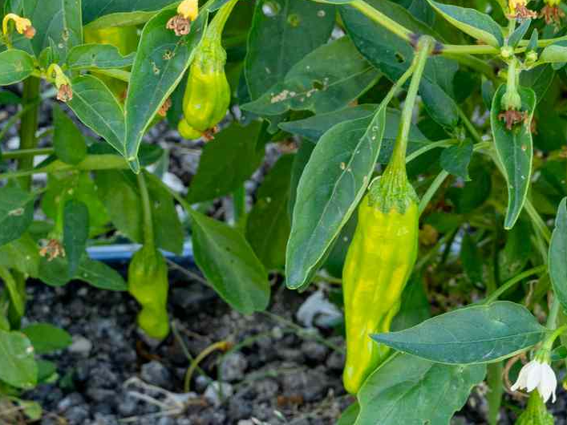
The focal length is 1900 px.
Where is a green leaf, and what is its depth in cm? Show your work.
Location: (330, 192)
Edge pixels: (289, 285), (381, 105)
Apparent span = sqrt((381 - 289)**2 + (285 - 105)**2) = 202 px
True span ~ 7.7 cm
Distance from the camera = focal length * true span / apparent span = 1900 * 7.7 / 202 = 72.4 cm
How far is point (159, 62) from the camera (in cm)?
71.0
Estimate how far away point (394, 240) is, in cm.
76.2
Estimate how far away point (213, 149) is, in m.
0.994
